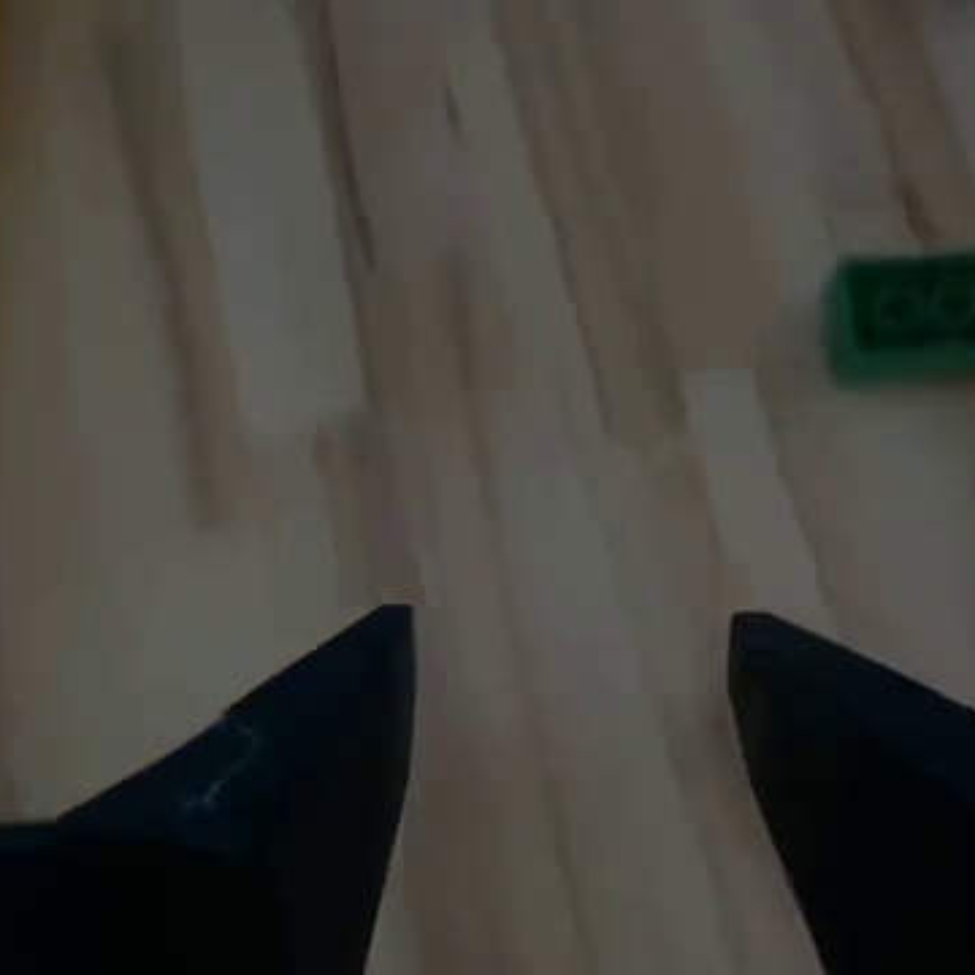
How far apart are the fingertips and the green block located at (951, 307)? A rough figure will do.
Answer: 21 centimetres.
